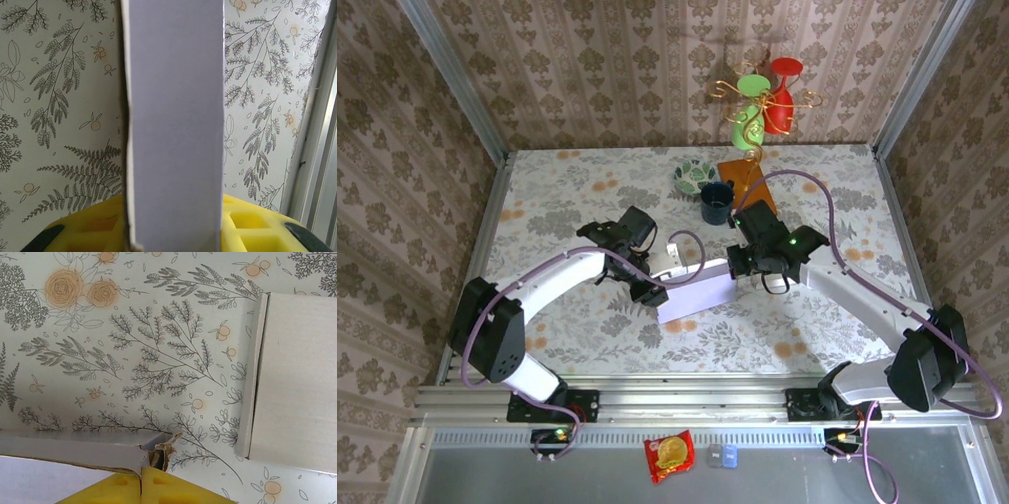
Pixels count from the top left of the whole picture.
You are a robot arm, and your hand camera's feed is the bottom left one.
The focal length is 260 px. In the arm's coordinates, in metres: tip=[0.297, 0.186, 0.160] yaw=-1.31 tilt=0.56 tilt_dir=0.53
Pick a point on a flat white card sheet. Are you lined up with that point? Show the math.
Flat white card sheet: at (302, 383)
Going straight down, the gripper lands at: (165, 437)
Gap right in the image ~ 0.104 m
Gap up in the image ~ 0.042 m
Image right, in the arm's axes = (cos(yaw), sin(yaw)) = (cos(-1.31), sin(-1.31)) = (0.258, -0.966)
Image up, in the arm's axes = (-sin(yaw), cos(yaw)) = (0.966, 0.258)
Move = gap right * image right + gap up * image up = 0.104 * (0.258, -0.966) + 0.042 * (0.966, 0.258) = (0.067, -0.090) m
Goal = tip + move = (0.297, 0.186) + (0.067, -0.090) = (0.364, 0.096) m
Distance to move = sqrt(0.067**2 + (-0.090)**2) = 0.112 m
Lined up (within 0.02 m)? 0.112 >= 0.02, so no
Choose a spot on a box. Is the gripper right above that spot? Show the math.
Box: at (20, 466)
Going straight down, the gripper lands at: (165, 437)
Gap right in the image ~ -0.044 m
Gap up in the image ~ 0.006 m (measured in the arm's xy plane; from this camera angle, the point appears below the landing spot)
Image right, in the arm's axes = (cos(yaw), sin(yaw)) = (cos(-1.31), sin(-1.31)) = (0.258, -0.966)
Image up, in the arm's axes = (-sin(yaw), cos(yaw)) = (0.966, 0.258)
Move = gap right * image right + gap up * image up = -0.044 * (0.258, -0.966) + 0.006 * (0.966, 0.258) = (-0.006, 0.044) m
Goal = tip + move = (0.297, 0.186) + (-0.006, 0.044) = (0.291, 0.230) m
Distance to move = sqrt((-0.006)**2 + 0.044**2) = 0.044 m
Lined up (within 0.02 m)? 0.044 >= 0.02, so no
